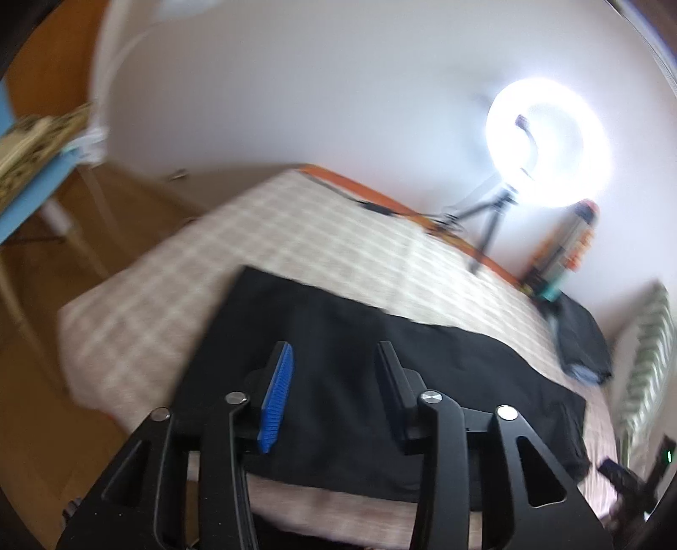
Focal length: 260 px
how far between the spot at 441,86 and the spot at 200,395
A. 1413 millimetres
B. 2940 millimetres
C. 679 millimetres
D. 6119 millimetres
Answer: C.
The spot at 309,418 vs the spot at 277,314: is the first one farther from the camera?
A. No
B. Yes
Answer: A.
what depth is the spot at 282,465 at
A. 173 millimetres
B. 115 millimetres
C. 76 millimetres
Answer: A.
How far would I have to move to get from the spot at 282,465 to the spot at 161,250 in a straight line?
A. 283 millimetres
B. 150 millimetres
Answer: A.
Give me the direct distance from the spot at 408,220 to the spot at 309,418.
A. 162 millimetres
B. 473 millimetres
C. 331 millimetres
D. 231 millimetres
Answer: B.
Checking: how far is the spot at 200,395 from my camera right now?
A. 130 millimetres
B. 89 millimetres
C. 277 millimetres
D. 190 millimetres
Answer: D.
